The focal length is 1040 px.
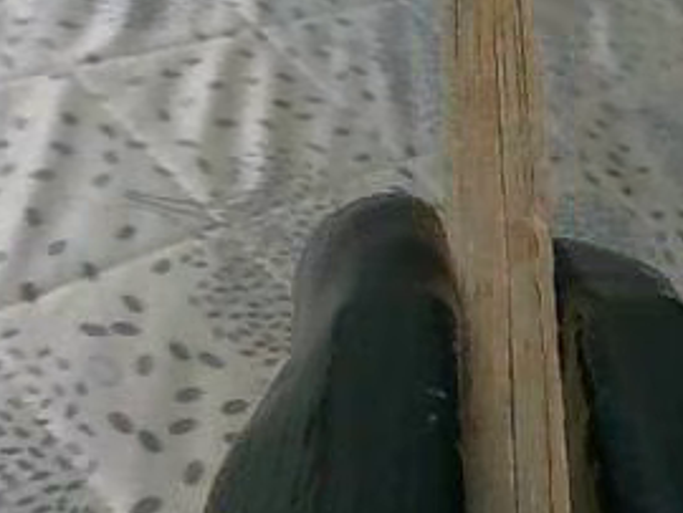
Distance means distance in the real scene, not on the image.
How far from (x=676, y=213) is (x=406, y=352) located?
0.46m

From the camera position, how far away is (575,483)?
0.228ft

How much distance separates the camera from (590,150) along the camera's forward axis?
0.51 metres

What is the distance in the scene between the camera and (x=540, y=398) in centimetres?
7.2

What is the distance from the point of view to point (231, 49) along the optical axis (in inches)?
18.59

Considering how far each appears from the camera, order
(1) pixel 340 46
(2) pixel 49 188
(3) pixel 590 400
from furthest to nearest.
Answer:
(1) pixel 340 46
(2) pixel 49 188
(3) pixel 590 400

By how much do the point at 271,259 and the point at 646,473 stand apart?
0.33 m

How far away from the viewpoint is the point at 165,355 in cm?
34.3

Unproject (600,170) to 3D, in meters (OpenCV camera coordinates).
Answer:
(0.128, -0.043, 0.500)

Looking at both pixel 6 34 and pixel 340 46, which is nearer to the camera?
pixel 6 34

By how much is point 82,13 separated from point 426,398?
1.397 feet

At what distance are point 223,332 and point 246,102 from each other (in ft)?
0.43

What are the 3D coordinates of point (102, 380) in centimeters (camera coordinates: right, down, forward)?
(-7.4, 3.8, 32.9)

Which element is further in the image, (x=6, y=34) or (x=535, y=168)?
(x=6, y=34)

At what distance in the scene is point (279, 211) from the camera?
40.6cm

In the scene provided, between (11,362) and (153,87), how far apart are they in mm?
154

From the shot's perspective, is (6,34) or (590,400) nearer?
(590,400)

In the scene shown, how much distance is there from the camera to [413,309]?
7.0 centimetres

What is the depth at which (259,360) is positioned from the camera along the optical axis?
353mm

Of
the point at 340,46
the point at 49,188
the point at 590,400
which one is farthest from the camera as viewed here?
the point at 340,46

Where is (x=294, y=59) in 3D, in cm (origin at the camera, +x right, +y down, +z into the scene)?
(-2.2, -9.3, 48.1)

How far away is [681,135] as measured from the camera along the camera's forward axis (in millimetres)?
549

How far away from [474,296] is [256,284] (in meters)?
0.30
